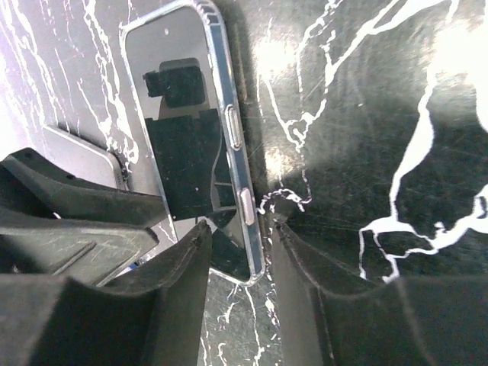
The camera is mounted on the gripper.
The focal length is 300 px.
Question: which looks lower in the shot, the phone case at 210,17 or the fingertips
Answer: In the shot, the fingertips appear lower than the phone case at 210,17.

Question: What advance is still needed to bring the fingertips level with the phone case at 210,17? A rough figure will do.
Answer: 2 inches more.

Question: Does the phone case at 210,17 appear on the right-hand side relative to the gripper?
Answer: no

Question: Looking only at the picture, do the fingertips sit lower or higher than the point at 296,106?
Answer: In the picture, the fingertips appear lower than the point at 296,106.

